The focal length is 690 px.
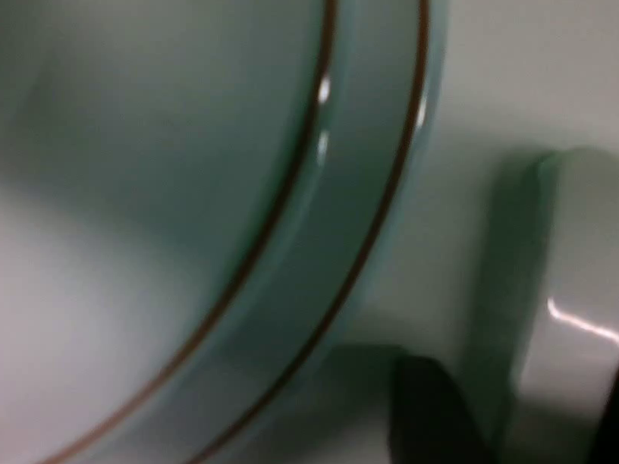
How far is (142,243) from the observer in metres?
0.115

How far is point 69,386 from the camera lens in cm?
11.3

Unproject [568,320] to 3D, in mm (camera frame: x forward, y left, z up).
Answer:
(106, -38, -13)

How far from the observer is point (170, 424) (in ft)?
0.394

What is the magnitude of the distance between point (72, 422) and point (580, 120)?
0.099m

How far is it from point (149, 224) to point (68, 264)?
0.015 metres

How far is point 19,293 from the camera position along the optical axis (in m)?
0.112

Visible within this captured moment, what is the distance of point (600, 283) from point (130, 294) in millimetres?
74

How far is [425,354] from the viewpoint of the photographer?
0.399ft

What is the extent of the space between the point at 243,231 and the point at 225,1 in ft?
0.125

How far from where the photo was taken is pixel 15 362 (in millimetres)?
112

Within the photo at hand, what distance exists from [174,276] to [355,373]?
3.6 cm

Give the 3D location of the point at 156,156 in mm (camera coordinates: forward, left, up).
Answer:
(115, 26, 13)

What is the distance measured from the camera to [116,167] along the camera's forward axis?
11.4 cm

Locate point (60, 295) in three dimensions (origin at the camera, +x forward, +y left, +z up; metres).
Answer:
(0.113, 0.042, -0.011)

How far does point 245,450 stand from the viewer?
0.401ft

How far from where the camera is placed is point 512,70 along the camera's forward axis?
11.8 cm

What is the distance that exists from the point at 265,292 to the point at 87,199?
0.112 feet
